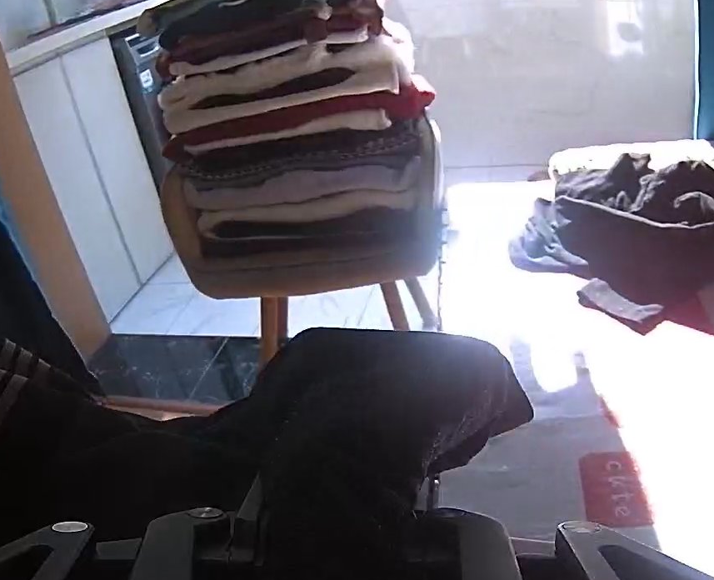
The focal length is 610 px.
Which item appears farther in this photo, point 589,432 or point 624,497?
point 589,432

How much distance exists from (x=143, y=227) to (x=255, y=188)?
1.073 metres

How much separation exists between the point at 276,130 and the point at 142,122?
1.100 m

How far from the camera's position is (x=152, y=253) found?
214.5cm

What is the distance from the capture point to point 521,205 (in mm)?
1032

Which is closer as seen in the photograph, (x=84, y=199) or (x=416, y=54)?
(x=84, y=199)

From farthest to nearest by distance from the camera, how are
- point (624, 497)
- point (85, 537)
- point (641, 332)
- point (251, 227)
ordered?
1. point (251, 227)
2. point (641, 332)
3. point (624, 497)
4. point (85, 537)

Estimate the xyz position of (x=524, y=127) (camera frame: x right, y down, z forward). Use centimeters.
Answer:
(67.4, -65.9, 239.7)

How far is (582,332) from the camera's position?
2.559ft

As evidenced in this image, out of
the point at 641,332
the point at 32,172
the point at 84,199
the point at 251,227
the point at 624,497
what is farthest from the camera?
the point at 84,199

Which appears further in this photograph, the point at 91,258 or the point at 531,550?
the point at 91,258

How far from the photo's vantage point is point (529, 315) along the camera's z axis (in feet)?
2.741

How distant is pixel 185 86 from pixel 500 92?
1.523 metres

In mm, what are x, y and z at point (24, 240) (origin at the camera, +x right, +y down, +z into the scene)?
(-886, -146, 1505)

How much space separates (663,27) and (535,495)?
7.015 feet

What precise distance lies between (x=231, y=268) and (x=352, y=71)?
1.479 ft

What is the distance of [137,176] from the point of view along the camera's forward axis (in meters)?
2.048

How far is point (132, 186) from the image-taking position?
2020mm

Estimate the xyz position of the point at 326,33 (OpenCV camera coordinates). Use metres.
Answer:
(-0.051, -0.466, 1.069)

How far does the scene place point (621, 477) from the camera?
22.35 inches

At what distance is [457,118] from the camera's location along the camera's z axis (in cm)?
245.6

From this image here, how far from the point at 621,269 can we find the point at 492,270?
0.656 feet

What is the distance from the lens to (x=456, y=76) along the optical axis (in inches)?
93.00
